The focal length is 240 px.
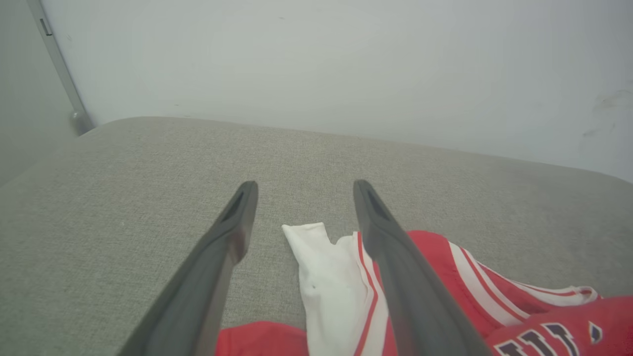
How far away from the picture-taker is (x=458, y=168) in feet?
1.29

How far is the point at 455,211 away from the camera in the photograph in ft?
0.98

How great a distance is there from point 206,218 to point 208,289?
0.21 m

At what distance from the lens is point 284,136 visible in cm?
42.7

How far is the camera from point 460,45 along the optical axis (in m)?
0.53

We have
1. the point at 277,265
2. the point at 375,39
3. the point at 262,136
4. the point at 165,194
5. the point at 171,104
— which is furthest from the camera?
the point at 171,104

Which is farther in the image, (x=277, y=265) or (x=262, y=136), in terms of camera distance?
(x=262, y=136)

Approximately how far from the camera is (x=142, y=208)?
0.25 m

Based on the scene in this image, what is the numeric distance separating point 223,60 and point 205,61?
0.145 feet

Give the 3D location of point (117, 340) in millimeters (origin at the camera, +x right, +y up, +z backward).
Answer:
(-138, -120, -161)

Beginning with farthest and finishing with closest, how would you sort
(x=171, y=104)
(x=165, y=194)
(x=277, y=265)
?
1. (x=171, y=104)
2. (x=165, y=194)
3. (x=277, y=265)

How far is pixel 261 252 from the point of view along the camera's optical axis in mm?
226

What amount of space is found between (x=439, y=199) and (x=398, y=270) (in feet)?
0.94

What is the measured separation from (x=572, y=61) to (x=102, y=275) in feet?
3.00

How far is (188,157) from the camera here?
33.5 centimetres

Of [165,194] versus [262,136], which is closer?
[165,194]

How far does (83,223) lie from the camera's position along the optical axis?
232 millimetres

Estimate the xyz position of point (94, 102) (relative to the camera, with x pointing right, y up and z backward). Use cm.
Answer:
(-61.6, 19.1, -65.2)

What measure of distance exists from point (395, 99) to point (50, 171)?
648 mm

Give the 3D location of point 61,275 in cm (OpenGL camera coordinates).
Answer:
(-21.1, -8.8, -18.9)

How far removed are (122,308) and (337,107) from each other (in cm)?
55.9

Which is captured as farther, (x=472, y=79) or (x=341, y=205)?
(x=472, y=79)

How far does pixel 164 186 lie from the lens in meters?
0.28
